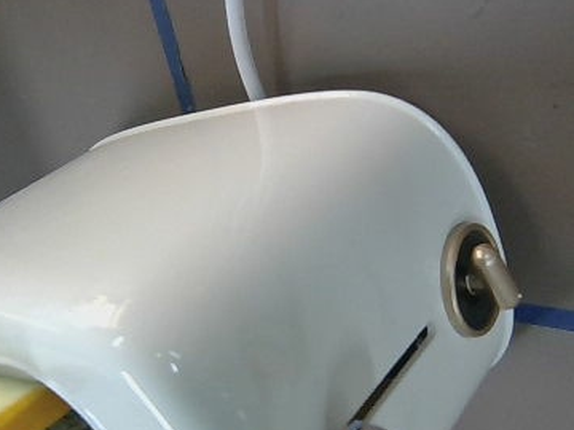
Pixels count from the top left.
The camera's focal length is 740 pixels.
Q1. I'd like to know which is nearer the camera: point (536, 254) or point (19, 261).
A1. Point (19, 261)

Q2. whats closer to the camera point (128, 75) or point (141, 193)
A2. Point (141, 193)

Q3. From the camera, how far is point (415, 261)? No need to be exact.
A3. 23 centimetres

